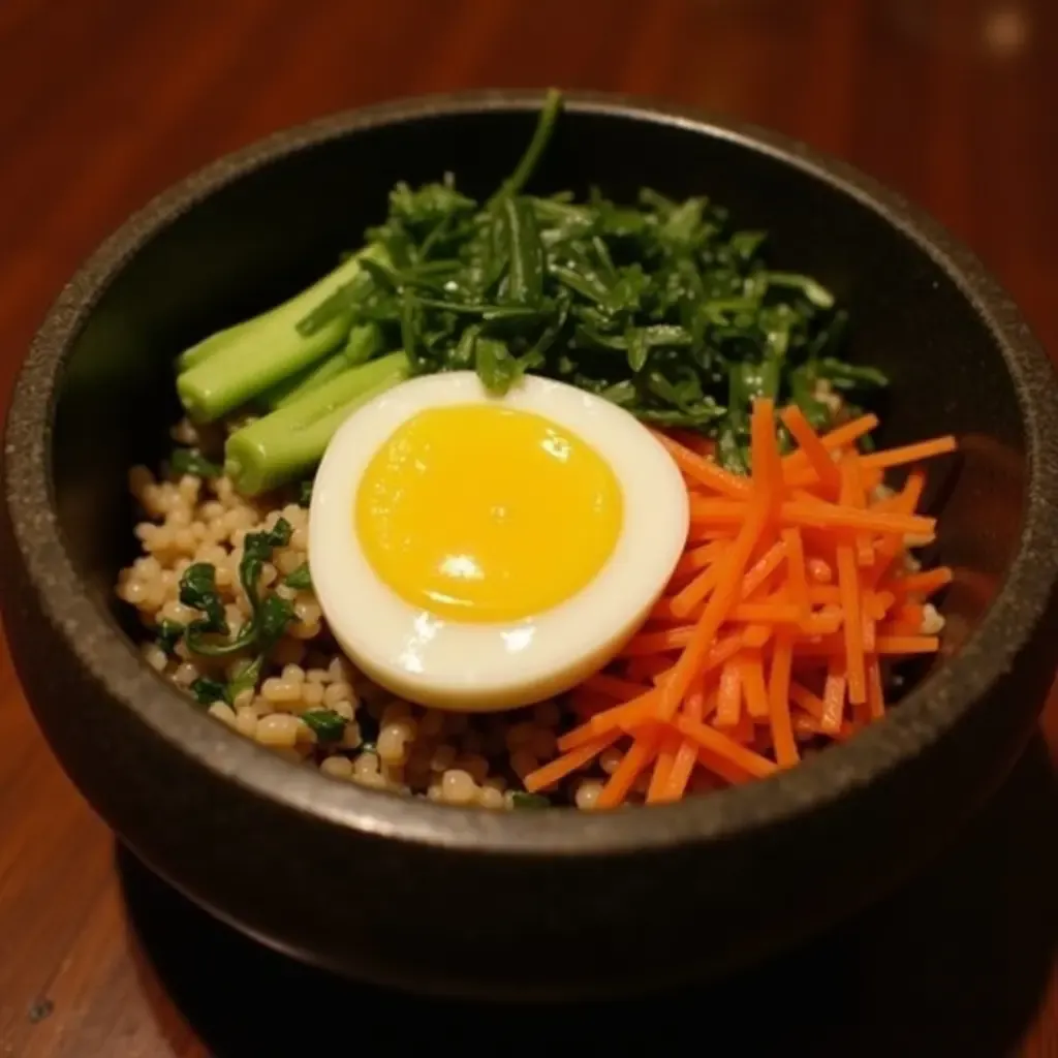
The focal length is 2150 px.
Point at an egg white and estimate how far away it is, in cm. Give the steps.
Location: (505, 645)
Endpoints: (318, 600), (687, 511)
Size in the image = √((687 − 318)² + (600 − 511)²) = 380 px
True size ≈ 5.5 cm
Distance from the camera = focal length × true size / size in the image = 2150 × 5.5 / 380 = 31.1 cm
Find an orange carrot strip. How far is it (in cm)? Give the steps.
Location: (714, 610)
Endpoints: (663, 719), (763, 499)
Size in the image = √((763 − 663)² + (719 − 499)²) = 242 px
True size ≈ 3.5 cm
Distance from the camera = focal length × true size / size in the image = 2150 × 3.5 / 242 = 31.1 cm
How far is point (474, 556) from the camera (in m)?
0.312
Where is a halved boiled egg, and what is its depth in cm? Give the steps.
Location: (490, 536)
Endpoints: (312, 571), (687, 501)
Size in the image = √((687 − 312)² + (571 − 501)²) = 381 px
True size ≈ 5.6 cm
Distance from the camera = focal length × true size / size in the image = 2150 × 5.6 / 381 = 31.6 cm
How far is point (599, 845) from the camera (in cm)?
25.8
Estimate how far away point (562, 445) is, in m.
0.328
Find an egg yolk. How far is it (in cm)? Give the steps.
Location: (486, 512)
Endpoints: (354, 510), (621, 517)
Size in the image = √((621 − 354)² + (517 − 510)²) = 267 px
True size ≈ 4.0 cm
Distance from the camera = focal length × true size / size in the image = 2150 × 4.0 / 267 = 32.2 cm
